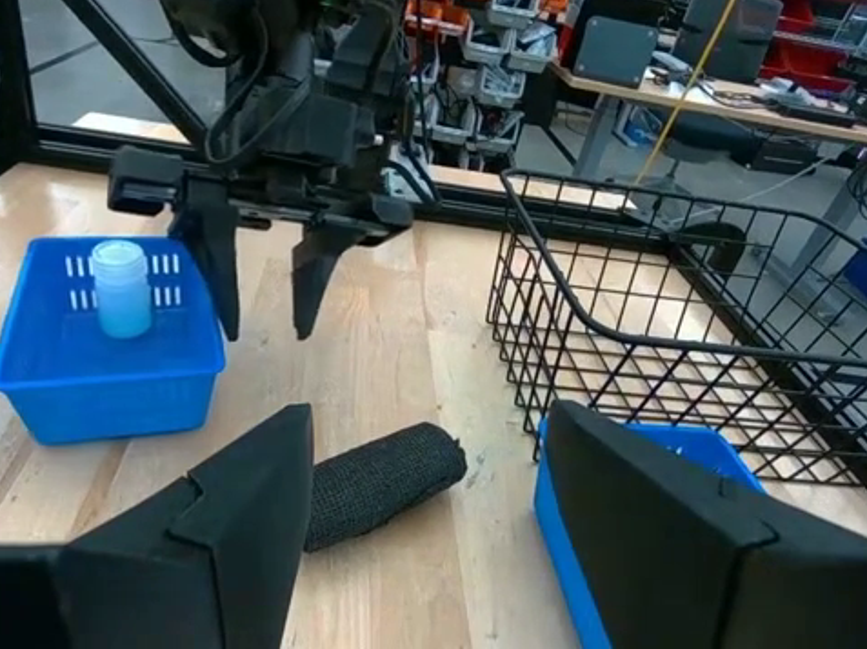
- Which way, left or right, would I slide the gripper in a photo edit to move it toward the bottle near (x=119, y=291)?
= left
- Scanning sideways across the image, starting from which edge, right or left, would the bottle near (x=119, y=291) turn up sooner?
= left
